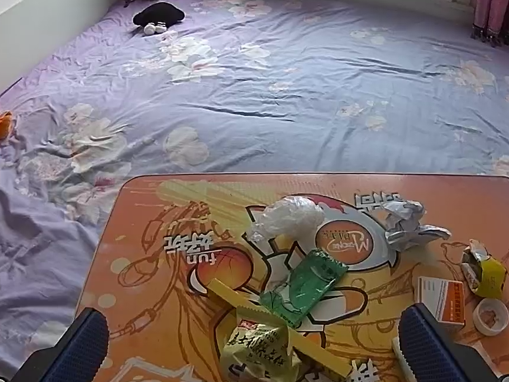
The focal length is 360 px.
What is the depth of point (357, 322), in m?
0.32
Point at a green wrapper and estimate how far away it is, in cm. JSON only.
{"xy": [303, 288], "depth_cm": 34.0}
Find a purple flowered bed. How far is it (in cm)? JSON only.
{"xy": [315, 90], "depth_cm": 106.5}
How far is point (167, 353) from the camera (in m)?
0.31
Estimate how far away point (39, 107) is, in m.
1.04
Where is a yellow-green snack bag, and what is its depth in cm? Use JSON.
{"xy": [258, 366], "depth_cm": 26.7}
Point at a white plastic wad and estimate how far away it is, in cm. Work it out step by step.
Location: (286, 218)
Edge pixels: (255, 218), (324, 218)
Size in pixels = 324 - 255 = 69 px
Real size ≈ 7.4 cm
Depth = focal length * real size / size in pixels = 360 * 7.4 / 69 = 38.6 cm
